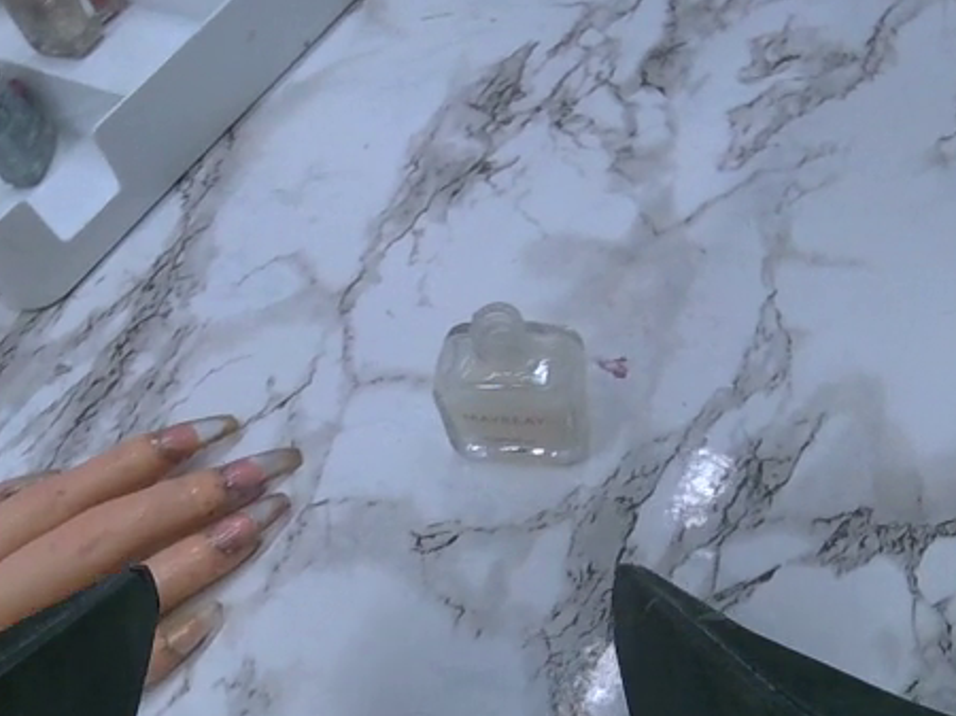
The forward distance from the fingertips along the gripper's pointing direction to the white tray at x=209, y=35 is 23.6cm.
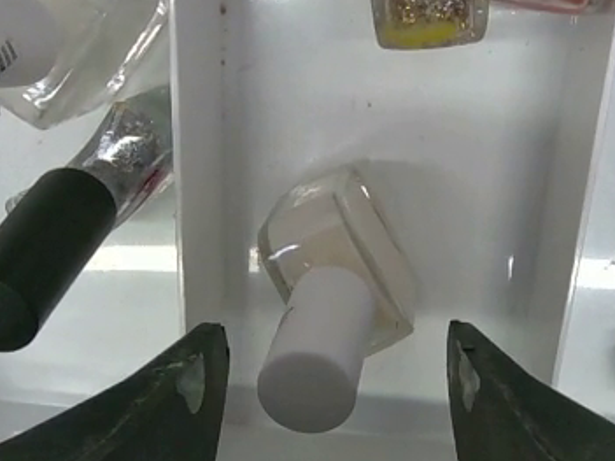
The forward distance from the fingertips along the gripper's pointing direction to the white tray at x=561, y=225 is 1.8cm.
